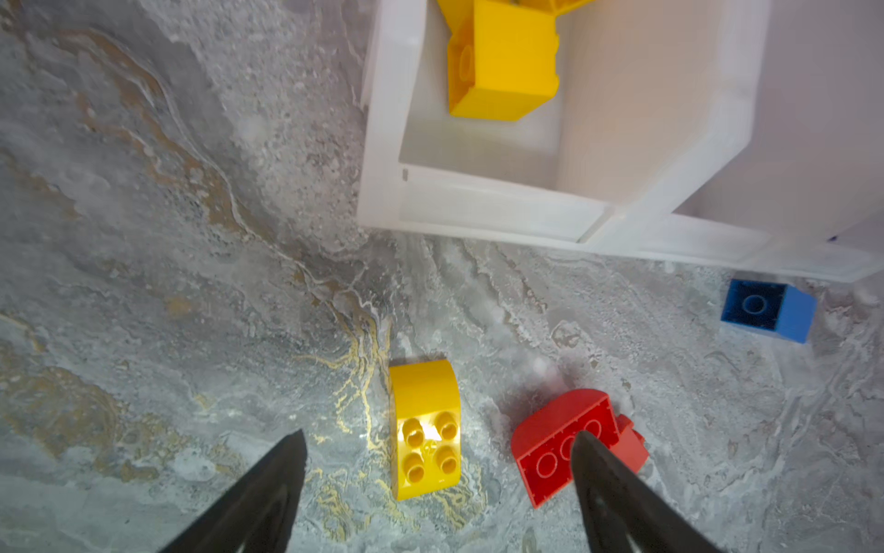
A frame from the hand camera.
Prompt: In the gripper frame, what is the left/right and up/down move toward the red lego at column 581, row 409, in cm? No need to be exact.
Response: 8 cm to the right, 5 cm down.

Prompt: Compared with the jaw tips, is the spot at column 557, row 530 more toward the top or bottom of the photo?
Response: Bottom.

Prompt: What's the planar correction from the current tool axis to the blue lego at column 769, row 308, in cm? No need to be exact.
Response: 23 cm to the right, 3 cm down.

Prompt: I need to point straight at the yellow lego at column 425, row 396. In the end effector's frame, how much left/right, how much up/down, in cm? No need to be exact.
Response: 1 cm to the left, 3 cm down.

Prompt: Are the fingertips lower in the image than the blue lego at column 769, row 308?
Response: Yes.

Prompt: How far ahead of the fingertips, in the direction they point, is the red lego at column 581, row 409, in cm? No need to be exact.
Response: 6 cm.

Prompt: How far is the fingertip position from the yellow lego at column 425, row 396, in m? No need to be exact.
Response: 0.05 m.

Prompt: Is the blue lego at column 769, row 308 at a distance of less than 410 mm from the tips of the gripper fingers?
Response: Yes.

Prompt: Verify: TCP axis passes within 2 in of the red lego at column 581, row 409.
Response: No.

